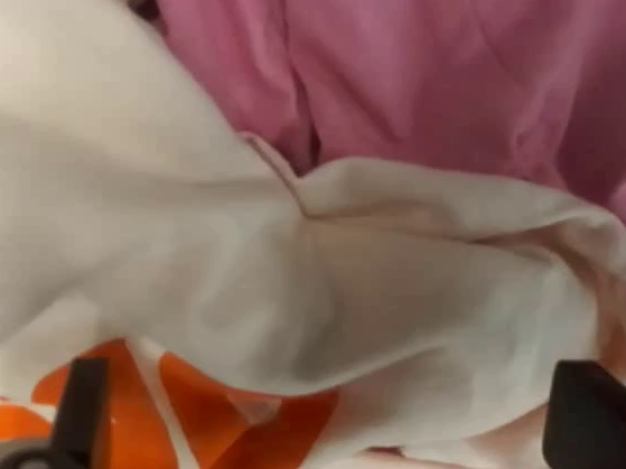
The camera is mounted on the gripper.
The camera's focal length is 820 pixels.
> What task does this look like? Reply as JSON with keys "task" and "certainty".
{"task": "handling or picking up cloth items", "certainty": "medium"}
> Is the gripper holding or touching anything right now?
The gripper looks open with fabric lying between and below its dark fingers, and no clear grasp is visible.
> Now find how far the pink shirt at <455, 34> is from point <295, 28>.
Around 37 mm
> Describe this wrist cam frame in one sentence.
A close-up of rumpled fabric, with a cream cloth across the middle, pink cloth at the top and an orange-and-white patterned area at the lower left, plus dark gripper fingers at the bottom corners.
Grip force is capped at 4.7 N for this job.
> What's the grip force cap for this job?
The grip force cap is 4.7 N.
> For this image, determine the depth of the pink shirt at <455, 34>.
Around 194 mm
